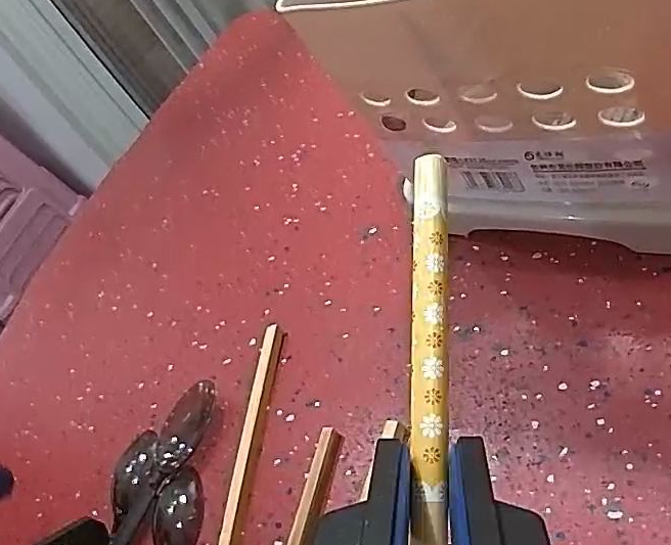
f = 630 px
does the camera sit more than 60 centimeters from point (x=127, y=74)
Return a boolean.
True
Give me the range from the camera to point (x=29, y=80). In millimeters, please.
1151
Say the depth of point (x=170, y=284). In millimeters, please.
410
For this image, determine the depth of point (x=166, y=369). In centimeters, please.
35
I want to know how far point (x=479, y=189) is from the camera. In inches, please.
10
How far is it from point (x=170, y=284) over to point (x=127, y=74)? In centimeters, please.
92
